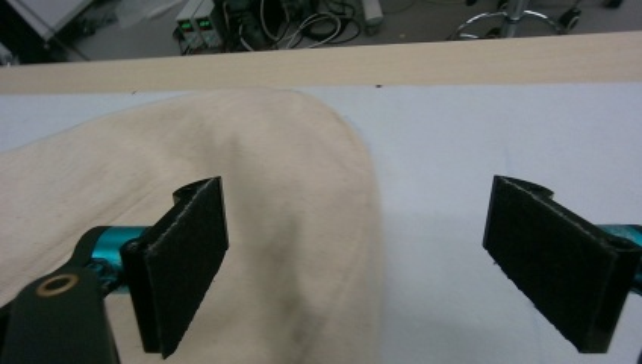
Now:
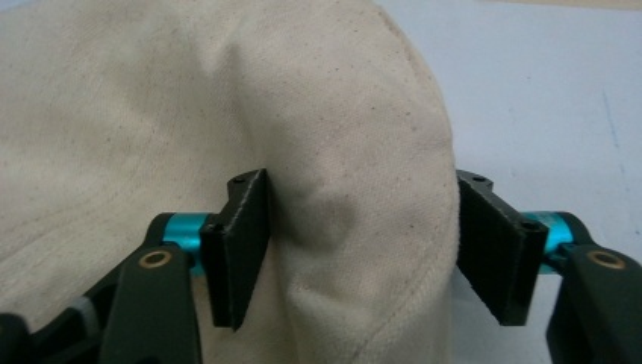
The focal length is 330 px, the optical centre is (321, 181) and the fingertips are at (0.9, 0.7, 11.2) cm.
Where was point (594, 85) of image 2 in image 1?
[499, 142]
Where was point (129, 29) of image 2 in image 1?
[173, 124]
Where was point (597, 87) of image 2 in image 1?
[501, 143]
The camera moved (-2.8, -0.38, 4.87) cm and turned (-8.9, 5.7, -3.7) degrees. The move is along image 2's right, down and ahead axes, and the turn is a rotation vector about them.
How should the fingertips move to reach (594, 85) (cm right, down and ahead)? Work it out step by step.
Same point in image 1: (499, 142)
Lens distortion: small
With the camera's turn undone = (499, 142) rotated by (8.9, -5.7, 3.7) degrees = (466, 102)
Shift in x = 466 - 594 = -128 px
Pixels from centre = 466 - 321 = 145 px
Depth = (focal length * move right - pixels from centre * move ahead) / shift = (330 * (-2.8) - 145 * 4.87) / (-128) = (-924 - 706.15) / (-128) = -1630.15 / (-128) = 12.7 cm
Right of the camera = (x - centre x) * depth / focal length = (594 - 321) * 12.7 / 330 = 10.5 cm
Down from the camera = (y - centre y) * depth / focal length = (85 - 181) * 12.7 / 330 = -3.7 cm
From the fingertips = (right, down, depth) - fingertips = (10.5, -3.7, 12.7) - (0.9, 0.7, 11.2) = (9.6, -4.4, 1.5) cm
Between the fingers? no
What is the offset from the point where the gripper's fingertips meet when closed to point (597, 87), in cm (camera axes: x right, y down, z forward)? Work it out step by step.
Same point in image 1: (501, 143)
Lens distortion: small
With the camera's turn undone = (501, 143) rotated by (8.9, -5.7, 3.7) degrees = (468, 103)
Shift in x = 468 - 597 = -129 px
Pixels from centre = 468 - 321 = 147 px
Depth = (focal length * move right - pixels from centre * move ahead) / shift = (330 * (-2.8) - 147 * 4.87) / (-129) = (-924 - 715.89) / (-129) = -1639.89 / (-129) = 12.7 cm
Right of the camera = (x - centre x) * depth / focal length = (597 - 321) * 12.7 / 330 = 10.6 cm
Down from the camera = (y - centre y) * depth / focal length = (87 - 181) * 12.7 / 330 = -3.6 cm
From the fingertips = (right, down, depth) - fingertips = (10.6, -3.6, 12.7) - (0.9, 0.7, 11.2) = (9.7, -4.3, 1.5) cm
Between the fingers? no
